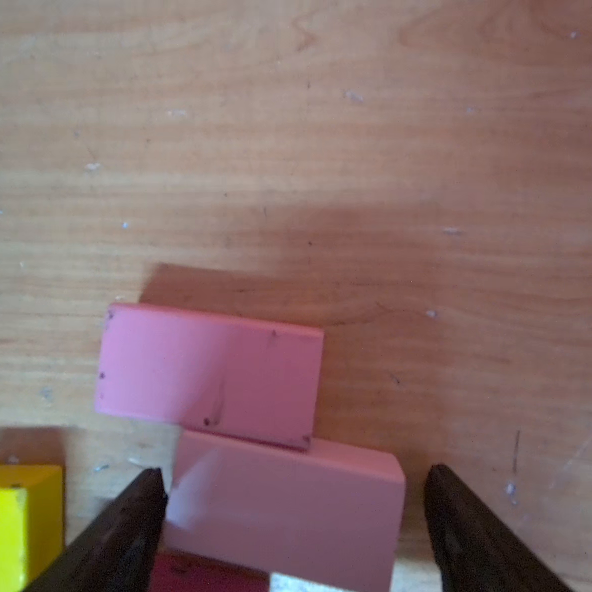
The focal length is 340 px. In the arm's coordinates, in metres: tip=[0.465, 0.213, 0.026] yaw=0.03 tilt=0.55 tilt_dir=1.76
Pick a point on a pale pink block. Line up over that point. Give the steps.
Pale pink block: at (268, 508)
Where the gripper would land: (300, 487)
Gap right in the image ≈ -0.007 m
Gap up in the image ≈ -0.001 m
Image right, in the arm's axes = (cos(yaw), sin(yaw)) = (cos(0.03), sin(0.03)) = (1.000, 0.030)
Image up, in the arm's axes = (-sin(yaw), cos(yaw)) = (-0.030, 1.000)
Move = gap right · image right + gap up · image up = -0.007 · (1.000, 0.030) + (-0.001) · (-0.030, 1.000) = (-0.007, -0.001) m
Target = tip + move = (0.465, 0.213) + (-0.007, -0.001) = (0.458, 0.212) m
Length of the move = √((-0.007)² + (-0.001)²) = 0.007 m
Lined up before the move (within 0.02 m)? 0.007 < 0.02, so yes
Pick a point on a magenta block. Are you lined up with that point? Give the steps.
Magenta block: at (185, 579)
Where the gripper would land: (300, 487)
Gap right in the image ≈ -0.033 m
Gap up in the image ≈ -0.024 m
Image right, in the arm's axes = (cos(yaw), sin(yaw)) = (cos(0.03), sin(0.03)) = (1.000, 0.030)
Image up, in the arm's axes = (-sin(yaw), cos(yaw)) = (-0.030, 1.000)
Move = gap right · image right + gap up · image up = -0.033 · (1.000, 0.030) + (-0.024) · (-0.030, 1.000) = (-0.032, -0.025) m
Target = tip + move = (0.465, 0.213) + (-0.032, -0.025) = (0.433, 0.188) m
Length of the move = √((-0.032)² + (-0.025)²) = 0.041 m
Lined up (within 0.02 m)? 0.041 ≥ 0.02, so no
